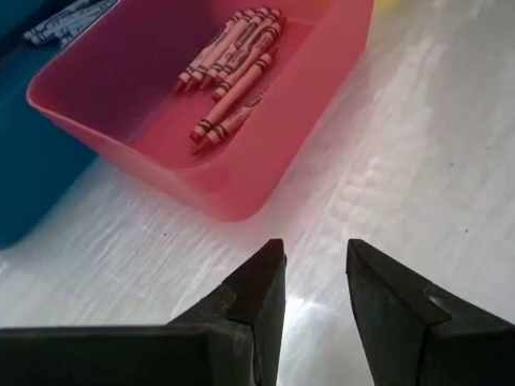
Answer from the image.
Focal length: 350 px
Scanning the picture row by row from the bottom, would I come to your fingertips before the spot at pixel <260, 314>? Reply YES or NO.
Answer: NO.
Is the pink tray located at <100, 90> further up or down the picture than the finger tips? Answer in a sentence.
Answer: The pink tray located at <100, 90> is further up in the picture.
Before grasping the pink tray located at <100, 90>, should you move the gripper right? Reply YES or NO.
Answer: NO
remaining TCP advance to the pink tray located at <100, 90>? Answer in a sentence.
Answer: In the gripper's forward direction, the gap from the tips to the pink tray located at <100, 90> measures 11.7 centimeters.
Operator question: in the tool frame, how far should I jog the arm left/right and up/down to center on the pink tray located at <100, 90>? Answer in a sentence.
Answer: In the gripper frame, pointing the fingers straight at the pink tray located at <100, 90> calls for a shift of 11.9 centimeters to the left and 4.5 centimeters up.
